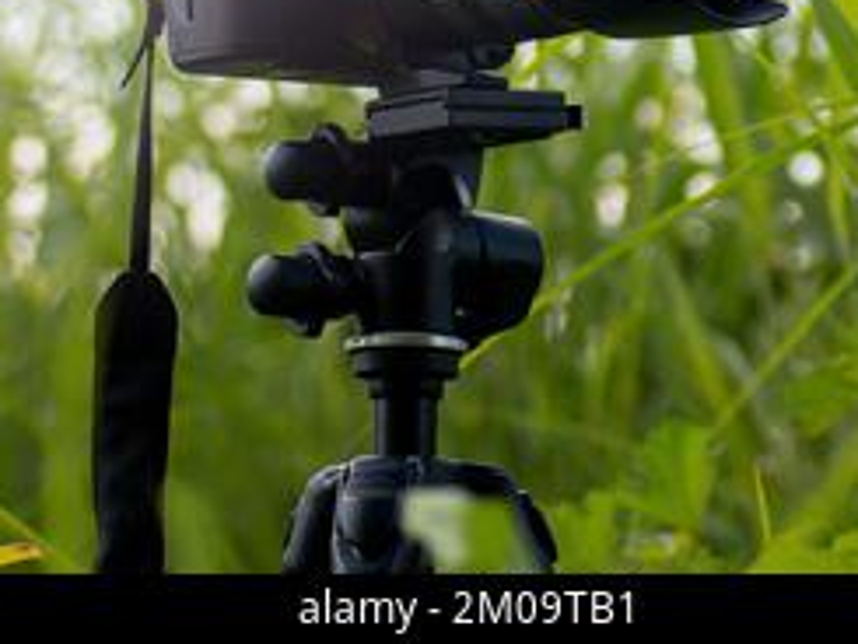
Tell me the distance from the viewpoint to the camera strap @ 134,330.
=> 195 cm
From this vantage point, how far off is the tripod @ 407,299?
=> 187 cm
